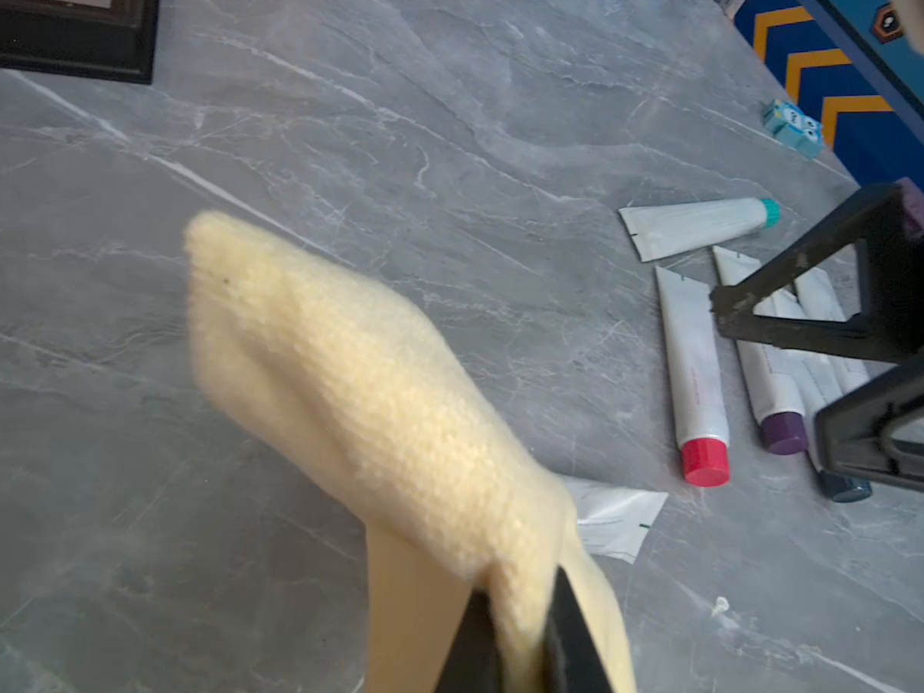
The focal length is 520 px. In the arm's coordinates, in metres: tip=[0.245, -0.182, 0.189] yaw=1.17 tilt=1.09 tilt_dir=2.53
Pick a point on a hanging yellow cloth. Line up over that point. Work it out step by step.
Hanging yellow cloth: pixel (377, 407)
Spot straight below the gripper: (383, 634)
Error right in the image ≈ -0.032 m
Error up in the image ≈ 0.024 m
Image right, in the arm's axes = (cos(yaw), sin(yaw)) = (cos(1.17), sin(1.17)) = (0.390, 0.921)
Image up, in the arm's axes = (-sin(yaw), cos(yaw)) = (-0.921, 0.390)
Move = error right · image right + error up · image up = -0.032 · (0.390, 0.921) + 0.024 · (-0.921, 0.390) = (-0.035, -0.020) m
Goal = tip + move = (0.245, -0.182) + (-0.035, -0.020) = (0.210, -0.202) m
Length of the move = √((-0.035)² + (-0.020)²) = 0.040 m
Lined up before moving (within 0.02 m)? 0.040 ≥ 0.02, so no
